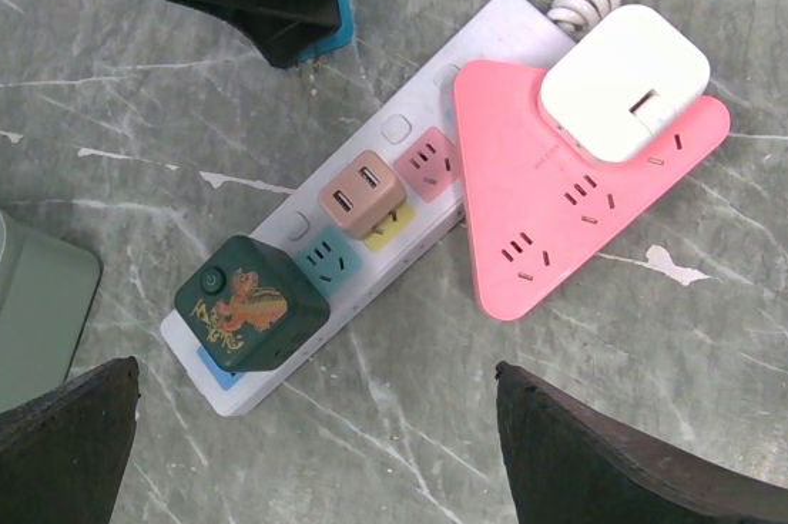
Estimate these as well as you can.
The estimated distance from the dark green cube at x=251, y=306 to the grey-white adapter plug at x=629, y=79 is 21.1 centimetres.
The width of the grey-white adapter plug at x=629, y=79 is 6.5 centimetres.
